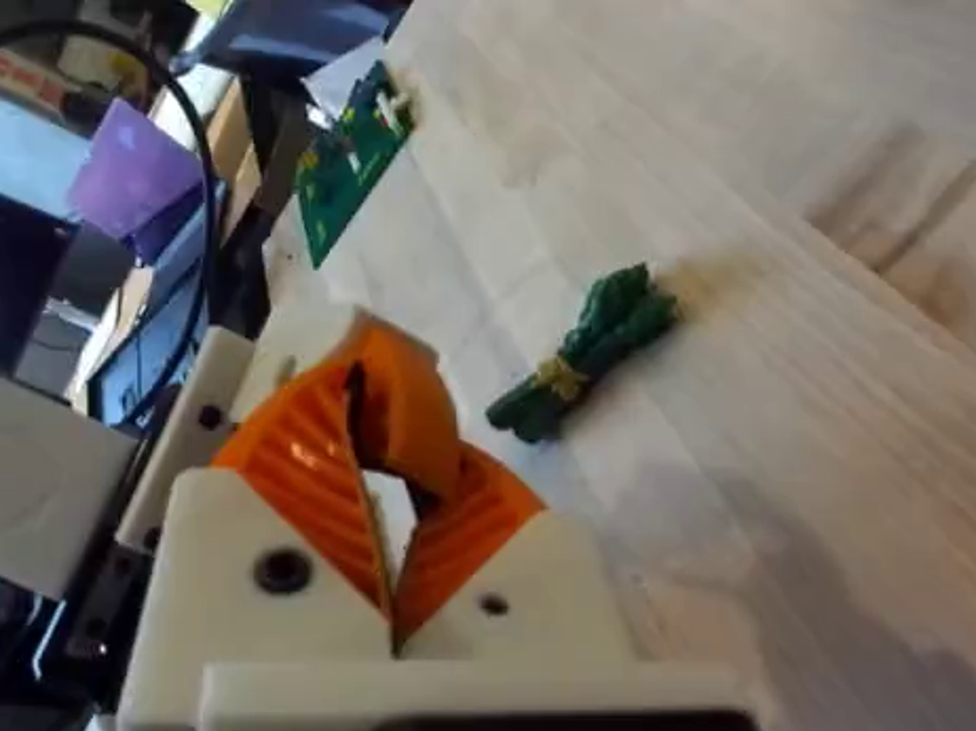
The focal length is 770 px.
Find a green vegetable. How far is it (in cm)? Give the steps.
Location: (584, 347)
Edge pixels: (500, 429), (656, 283)
Span in the image = √((656 - 500)² + (429 - 283)²) = 214 px
Real span ≈ 9.8 cm
Distance = focal length · real span / span in the image = 770 · 9.8 / 214 = 35.3 cm
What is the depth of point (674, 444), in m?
0.314
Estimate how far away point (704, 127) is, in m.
0.363
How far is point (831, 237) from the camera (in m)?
0.288
